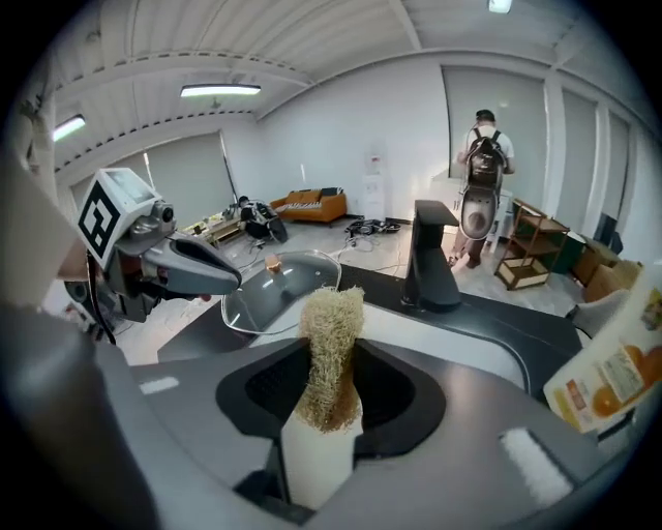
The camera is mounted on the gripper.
Along the viewing direction, how far away is the point at column 245, row 135? Round it.
About 2.9 m.
Along the viewing direction, how far away is the point at column 230, row 141? Round it.
About 2.7 m.
Along the viewing direction, how far away is the point at column 276, row 227? Round it.
About 2.5 m.
Along the viewing direction, how far away is the point at column 401, row 178? Round it.
About 2.1 m.
Along the viewing direction, how far away is the point at column 459, row 311? Round it.
About 0.2 m.
Along the viewing direction, how far away is the point at column 274, row 225? Round it.
About 2.5 m.
Any idea how far the point at column 459, row 311 is from the point at column 401, row 178? Round it.
About 2.5 m.
Less than 0.3 m from the camera: is that where the point at column 200, row 242 is?
Yes.
